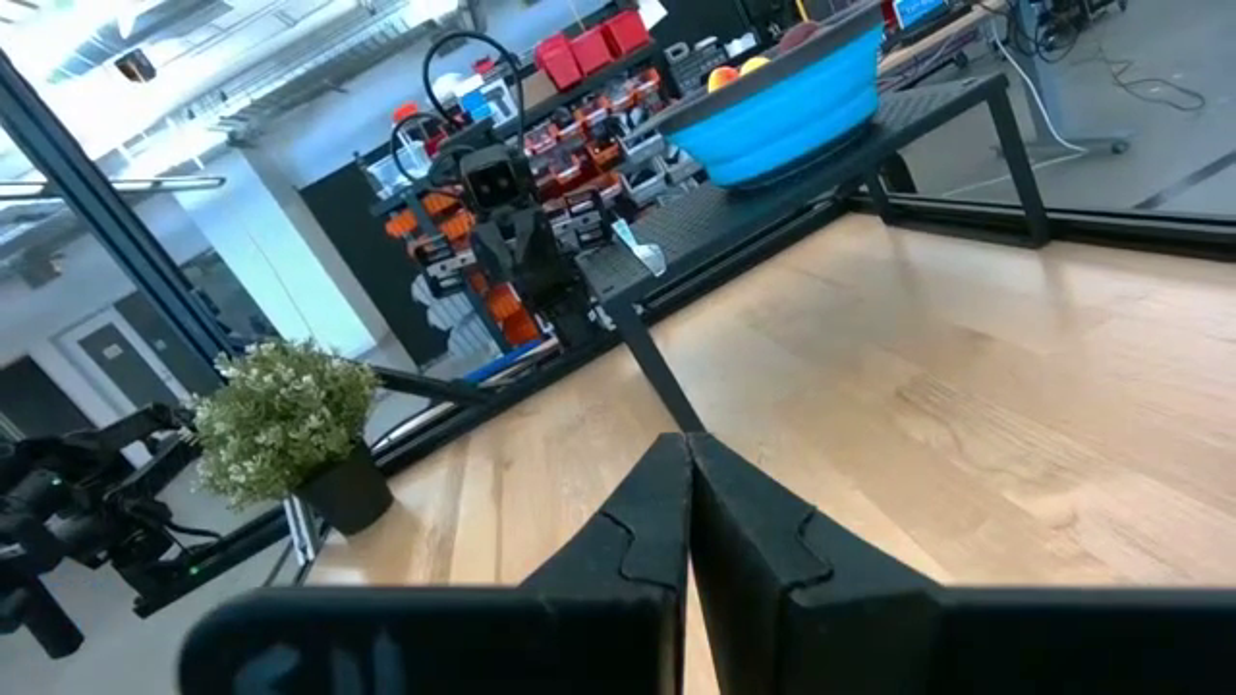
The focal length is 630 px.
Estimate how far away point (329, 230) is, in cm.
441.4
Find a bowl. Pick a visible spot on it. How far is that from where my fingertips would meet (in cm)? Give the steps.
Where the fingertips would meet: pixel (680, 457), depth ≈ 10.9 cm
Bowl: pixel (754, 128), depth ≈ 43.9 cm
Forward = object depth − fingertip depth = 43.9 − 10.9 = 33.0 cm
Right of the fingertips ≈ 8.4 cm
Down from the fingertips ≈ -17.6 cm
Straight-line distance = √(forward² + right² + down²) = √(33.0² + 8.4² + (-17.6)²) = 38.3 cm
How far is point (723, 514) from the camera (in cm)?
7.7
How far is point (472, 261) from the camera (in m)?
0.601
